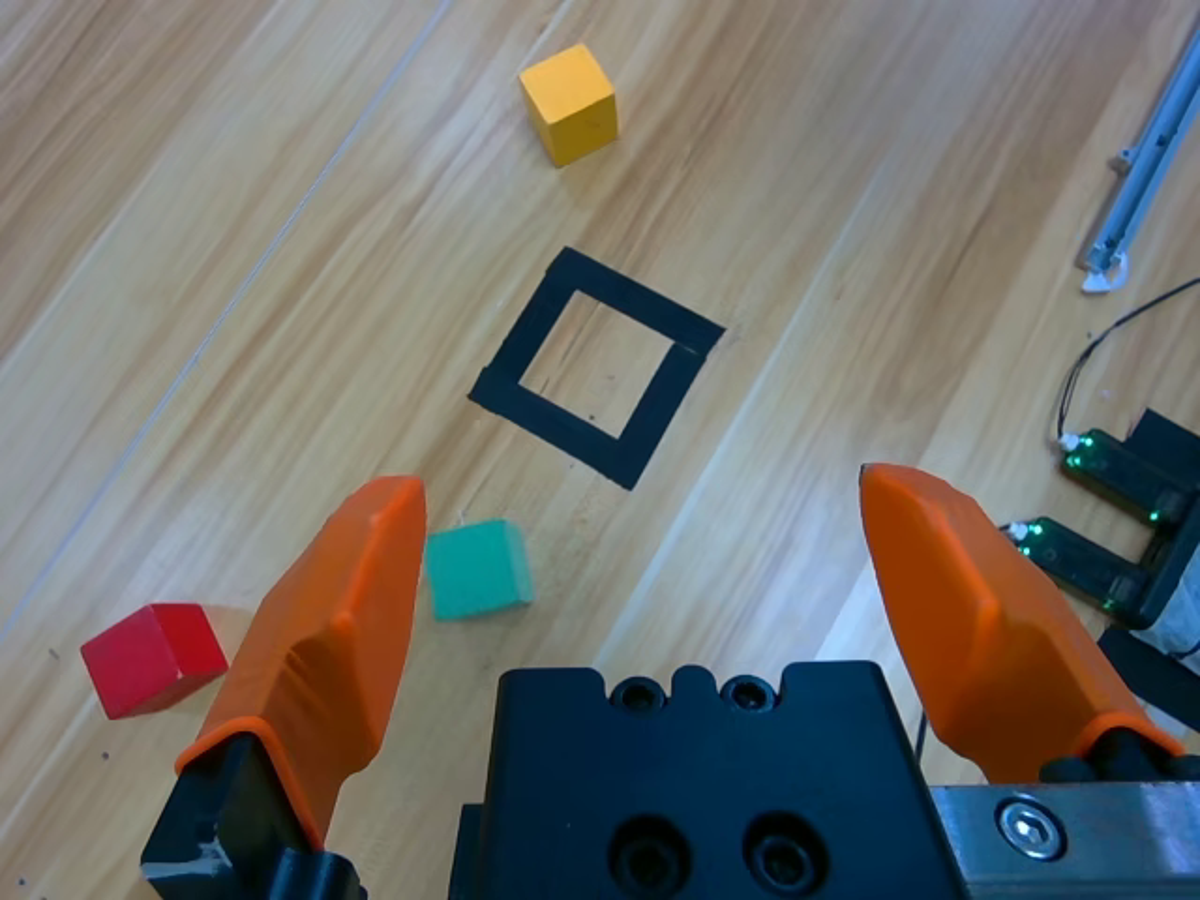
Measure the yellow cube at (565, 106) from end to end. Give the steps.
Physical size ≈ 4.6 cm
Edges: (533, 123), (610, 84)
Apparent size = √((610 − 533)² + (123 − 84)²) = 86 px
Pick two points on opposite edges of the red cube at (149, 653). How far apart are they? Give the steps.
Physical size ≈ 4.8 cm
Edges: (131, 616), (174, 702)
Apparent size = √((174 − 131)² + (702 − 616)²) = 96 px
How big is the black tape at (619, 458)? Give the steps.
Physical size ≈ 10.1 cm
Edges: (517, 319), (676, 409)
Apparent size = √((676 − 517)² + (409 − 319)²) = 183 px
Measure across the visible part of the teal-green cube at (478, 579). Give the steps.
Physical size ≈ 4.0 cm
Edges: (467, 525), (486, 611)
Apparent size = √((486 − 467)² + (611 − 525)²) = 88 px
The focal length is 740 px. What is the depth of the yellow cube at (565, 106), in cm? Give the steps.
Distance = focal length × physical size ÷ apparent size = 740 × 4.6 ÷ 86 = 39.6 cm
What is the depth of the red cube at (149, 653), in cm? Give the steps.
Distance = focal length × physical size ÷ apparent size = 740 × 4.8 ÷ 96 = 37.0 cm
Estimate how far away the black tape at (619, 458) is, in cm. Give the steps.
Distance = focal length × physical size ÷ apparent size = 740 × 10.1 ÷ 183 = 40.8 cm
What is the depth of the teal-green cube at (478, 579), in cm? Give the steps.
Distance = focal length × physical size ÷ apparent size = 740 × 4.0 ÷ 88 = 33.6 cm
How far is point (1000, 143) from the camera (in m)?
0.404
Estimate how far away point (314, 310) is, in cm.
42.1
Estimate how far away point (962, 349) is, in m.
0.382
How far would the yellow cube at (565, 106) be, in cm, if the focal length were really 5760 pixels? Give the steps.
Distance = focal length × physical size ÷ apparent size = 5760 × 4.6 ÷ 86 = 308.1 cm
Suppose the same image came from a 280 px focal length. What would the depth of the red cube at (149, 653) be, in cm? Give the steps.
Distance = focal length × physical size ÷ apparent size = 280 × 4.8 ÷ 96 = 14.0 cm
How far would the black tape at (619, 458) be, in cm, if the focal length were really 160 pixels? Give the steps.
Distance = focal length × physical size ÷ apparent size = 160 × 10.1 ÷ 183 = 8.8 cm
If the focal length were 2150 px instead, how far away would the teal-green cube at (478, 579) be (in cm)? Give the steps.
Distance = focal length × physical size ÷ apparent size = 2150 × 4.0 ÷ 88 = 97.7 cm
